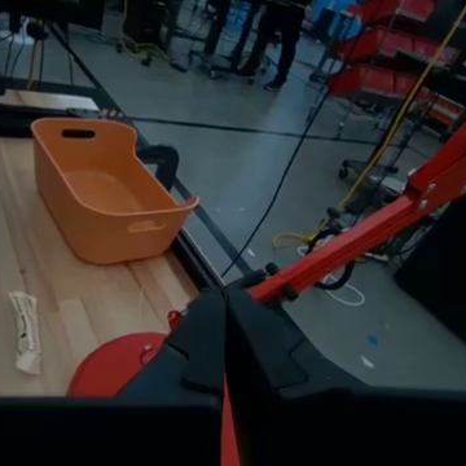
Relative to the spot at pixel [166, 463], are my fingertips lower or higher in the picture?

In the picture, the fingertips appear higher than the spot at pixel [166, 463].

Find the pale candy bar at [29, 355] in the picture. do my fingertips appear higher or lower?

In the picture, the fingertips appear higher than the pale candy bar at [29, 355].

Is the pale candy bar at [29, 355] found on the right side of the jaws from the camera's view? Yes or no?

no

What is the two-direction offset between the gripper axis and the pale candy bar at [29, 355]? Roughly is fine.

You'd move 13cm left and 15cm down.

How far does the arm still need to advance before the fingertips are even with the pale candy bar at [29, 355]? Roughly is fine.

Around 19cm forward.

